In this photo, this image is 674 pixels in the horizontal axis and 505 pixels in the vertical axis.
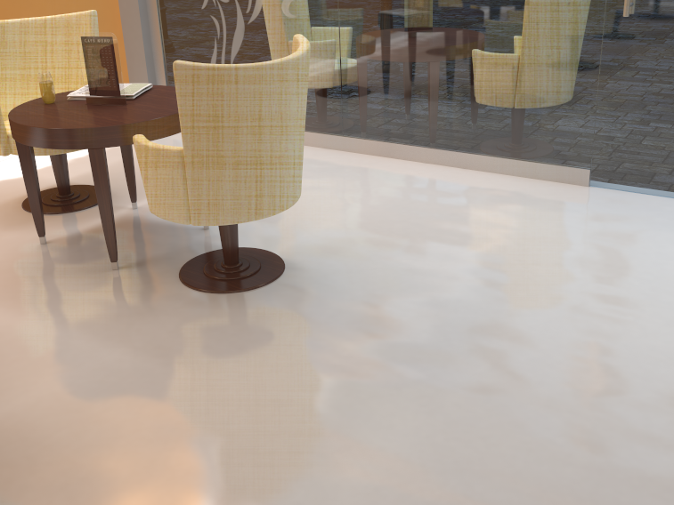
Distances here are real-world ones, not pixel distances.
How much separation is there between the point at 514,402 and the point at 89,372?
1487 millimetres

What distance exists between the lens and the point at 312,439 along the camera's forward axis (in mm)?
2444

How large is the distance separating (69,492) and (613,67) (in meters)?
3.35

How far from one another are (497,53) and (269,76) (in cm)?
196

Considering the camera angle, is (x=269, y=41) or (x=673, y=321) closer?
(x=673, y=321)

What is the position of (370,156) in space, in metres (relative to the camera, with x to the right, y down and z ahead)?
(0.22, -0.62, 5.12)

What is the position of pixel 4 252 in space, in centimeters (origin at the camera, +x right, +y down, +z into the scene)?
(-163, 0, 389)

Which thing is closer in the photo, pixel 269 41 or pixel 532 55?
pixel 532 55

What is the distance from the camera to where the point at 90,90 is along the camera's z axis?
374cm

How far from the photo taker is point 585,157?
4406 mm

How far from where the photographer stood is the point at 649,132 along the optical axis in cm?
417

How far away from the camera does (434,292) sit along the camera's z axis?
3.32 metres

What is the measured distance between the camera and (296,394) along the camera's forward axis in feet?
8.77

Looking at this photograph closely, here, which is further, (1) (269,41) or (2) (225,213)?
(1) (269,41)

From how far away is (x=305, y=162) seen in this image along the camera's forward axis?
199 inches

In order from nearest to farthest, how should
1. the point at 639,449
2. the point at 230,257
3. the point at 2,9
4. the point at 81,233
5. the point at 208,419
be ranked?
the point at 639,449
the point at 208,419
the point at 230,257
the point at 81,233
the point at 2,9

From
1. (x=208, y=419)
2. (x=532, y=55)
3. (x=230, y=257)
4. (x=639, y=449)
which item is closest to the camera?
(x=639, y=449)

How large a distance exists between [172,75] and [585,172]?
122 inches

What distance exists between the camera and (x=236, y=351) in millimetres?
2940

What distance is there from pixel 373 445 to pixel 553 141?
2.65 meters

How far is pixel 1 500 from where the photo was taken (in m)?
2.25

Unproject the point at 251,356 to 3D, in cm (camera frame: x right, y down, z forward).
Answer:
(-31, 38, 290)

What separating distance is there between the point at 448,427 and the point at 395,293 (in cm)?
93
